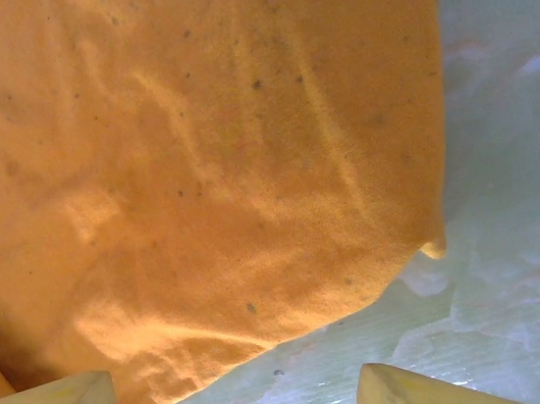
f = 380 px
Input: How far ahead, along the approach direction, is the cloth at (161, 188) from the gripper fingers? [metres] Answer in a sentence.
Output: Moving straight along its axis, the tool tip reaches the level of the cloth at (161, 188) after 0.095 metres.
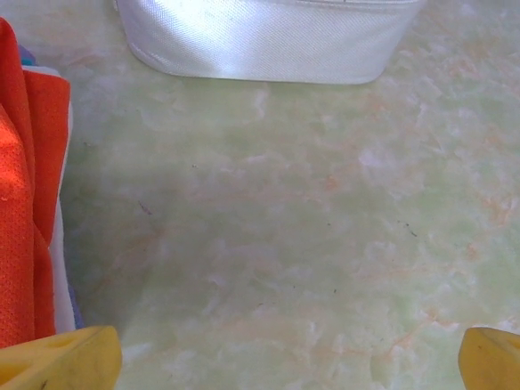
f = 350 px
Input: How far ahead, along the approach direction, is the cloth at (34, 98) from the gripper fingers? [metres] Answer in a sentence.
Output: Moving straight along its axis, the tool tip reaches the level of the cloth at (34, 98) after 0.091 metres.
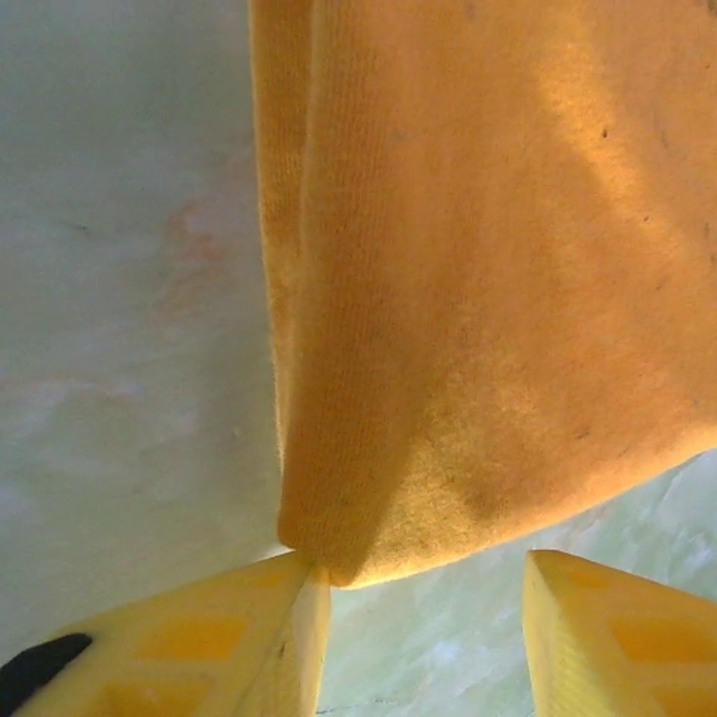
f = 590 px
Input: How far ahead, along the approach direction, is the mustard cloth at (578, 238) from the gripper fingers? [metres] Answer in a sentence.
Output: Moving straight along its axis, the tool tip reaches the level of the mustard cloth at (578, 238) after 0.029 metres.
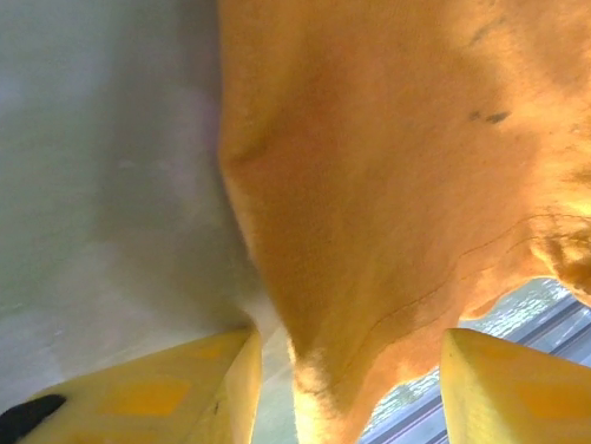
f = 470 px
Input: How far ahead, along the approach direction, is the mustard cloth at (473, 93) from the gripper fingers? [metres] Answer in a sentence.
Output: Moving straight along its axis, the tool tip reaches the level of the mustard cloth at (473, 93) after 0.017 metres.
